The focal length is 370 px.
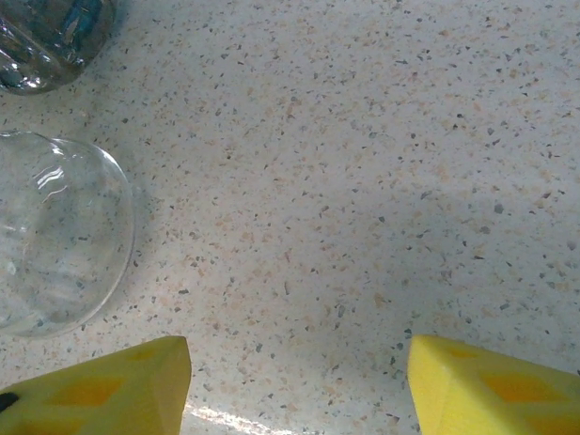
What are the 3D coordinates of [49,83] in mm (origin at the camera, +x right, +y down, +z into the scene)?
(-143, -80, 218)

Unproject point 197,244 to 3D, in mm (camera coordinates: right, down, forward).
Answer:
(-47, 14, 188)

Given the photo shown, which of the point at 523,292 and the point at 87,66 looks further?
the point at 87,66

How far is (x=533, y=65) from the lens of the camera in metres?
0.15

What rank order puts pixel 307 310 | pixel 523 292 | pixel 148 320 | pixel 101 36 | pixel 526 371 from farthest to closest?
pixel 101 36
pixel 148 320
pixel 307 310
pixel 523 292
pixel 526 371

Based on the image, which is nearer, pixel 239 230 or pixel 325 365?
pixel 325 365

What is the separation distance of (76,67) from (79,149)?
46 millimetres

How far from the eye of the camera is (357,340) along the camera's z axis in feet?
0.51

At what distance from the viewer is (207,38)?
8.35 inches

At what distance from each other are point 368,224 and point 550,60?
0.10 m

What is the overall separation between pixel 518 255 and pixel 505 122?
0.184 ft

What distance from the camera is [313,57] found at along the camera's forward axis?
18.8cm

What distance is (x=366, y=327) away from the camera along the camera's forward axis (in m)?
0.15

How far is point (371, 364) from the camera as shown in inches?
5.93

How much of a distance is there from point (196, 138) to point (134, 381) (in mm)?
154

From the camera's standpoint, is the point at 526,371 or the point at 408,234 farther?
the point at 408,234

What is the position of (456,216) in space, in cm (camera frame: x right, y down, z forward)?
(6.9, 0.0, 15.2)

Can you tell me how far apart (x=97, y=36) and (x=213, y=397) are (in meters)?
0.21

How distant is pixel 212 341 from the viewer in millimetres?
174

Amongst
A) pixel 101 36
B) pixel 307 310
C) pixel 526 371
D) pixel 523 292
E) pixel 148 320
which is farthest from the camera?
pixel 101 36

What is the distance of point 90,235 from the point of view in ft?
0.66

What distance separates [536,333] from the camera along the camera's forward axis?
135 millimetres

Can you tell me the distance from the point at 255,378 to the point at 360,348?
50mm
